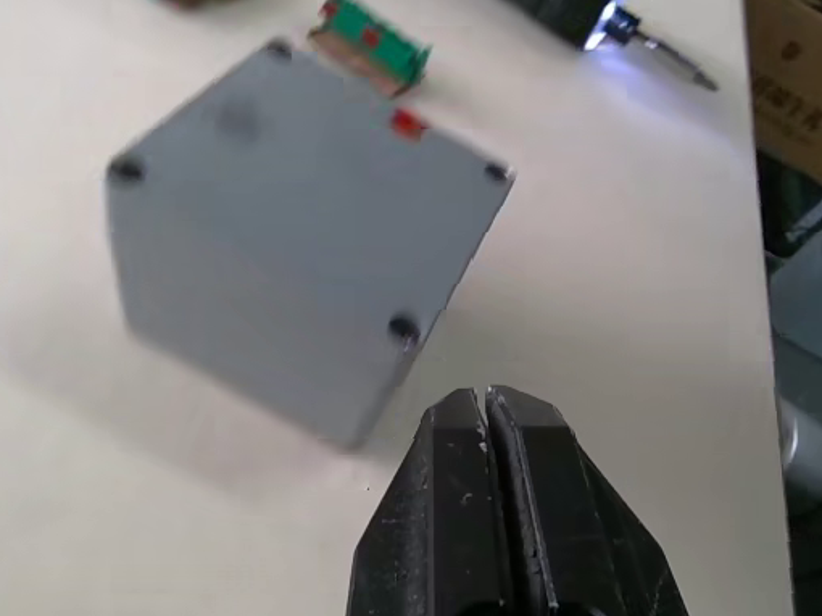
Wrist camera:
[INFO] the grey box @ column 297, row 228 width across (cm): 7.7
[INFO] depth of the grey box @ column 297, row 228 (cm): 14.3
